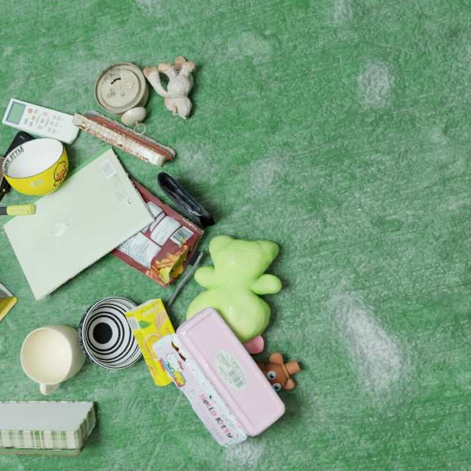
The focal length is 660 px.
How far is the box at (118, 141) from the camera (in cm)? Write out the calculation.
Endpoints: (75, 114), (169, 160)
Physical size ≈ 18.3 cm
Size in pixels = sqrt((169 - 75)^2 + (160 - 114)^2) = 105 px
Depth = focal length * physical size / size in pixels = 660 * 18.3 / 105 = 115.0 cm
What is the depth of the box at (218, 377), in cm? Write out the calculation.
Endpoints: (180, 325), (259, 433)
Physical size ≈ 20.7 cm
Size in pixels = sqrt((259 - 180)^2 + (433 - 325)^2) = 134 px
Depth = focal length * physical size / size in pixels = 660 * 20.7 / 134 = 102.0 cm
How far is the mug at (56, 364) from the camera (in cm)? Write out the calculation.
Endpoints: (24, 372), (77, 331)
Physical size ≈ 11.5 cm
Size in pixels = sqrt((77 - 24)^2 + (372 - 331)^2) = 67 px
Depth = focal length * physical size / size in pixels = 660 * 11.5 / 67 = 113.3 cm
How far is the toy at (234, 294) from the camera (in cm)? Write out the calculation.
Endpoints: (275, 242), (239, 341)
Physical size ≈ 17.0 cm
Size in pixels = sqrt((275 - 239)^2 + (341 - 242)^2) = 105 px
Depth = focal length * physical size / size in pixels = 660 * 17.0 / 105 = 106.9 cm
